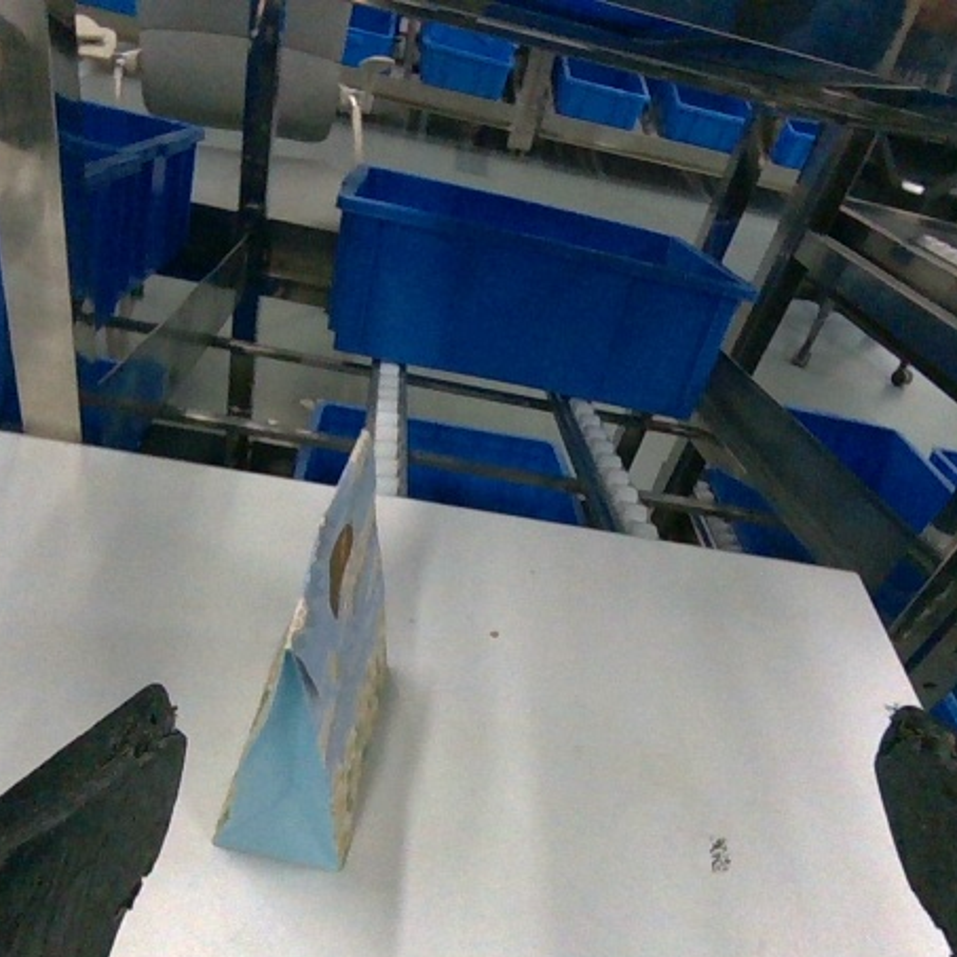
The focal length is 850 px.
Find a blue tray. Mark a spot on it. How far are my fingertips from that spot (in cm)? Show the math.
Where the fingertips would meet: pixel (530, 719), depth ≈ 10.1 cm
Blue tray: pixel (461, 279), depth ≈ 91.4 cm
Ahead = object depth - fingertip depth = 91.4 - 10.1 = 81.3 cm
Right of the fingertips ≈ -0.3 cm
Down from the fingertips ≈ -29.3 cm
Total distance = sqrt(ahead^2 + right^2 + down^2) = sqrt(81.3^2 + (-0.3)^2 + (-29.3)^2) = 86.4 cm
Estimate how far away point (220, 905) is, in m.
0.34
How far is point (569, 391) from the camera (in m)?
0.99
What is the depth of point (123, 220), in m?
0.86
